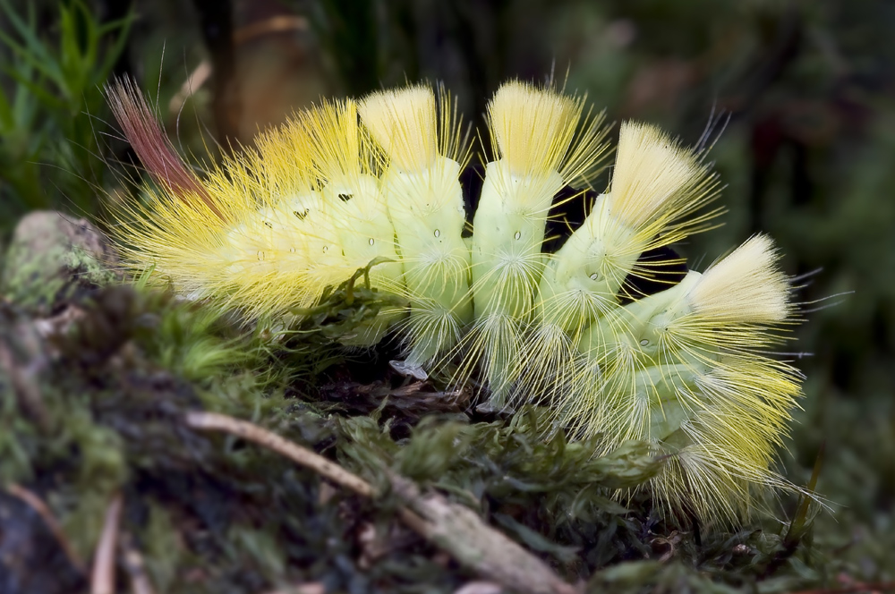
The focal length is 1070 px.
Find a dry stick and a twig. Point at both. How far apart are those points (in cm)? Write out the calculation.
Dry stick: pixel (48, 521), depth ≈ 4.9 cm
Twig: pixel (279, 448), depth ≈ 5.5 cm
Difference across the image ≈ 1.0 cm
Depth difference = 5.5 - 4.9 = 0.6 cm
Straight-line distance = √(difference across the image² + depth difference²) = √(1.0² + 0.6²) = 1.2 cm
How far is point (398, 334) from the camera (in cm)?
7.3
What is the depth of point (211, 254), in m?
0.073
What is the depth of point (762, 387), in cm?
7.4
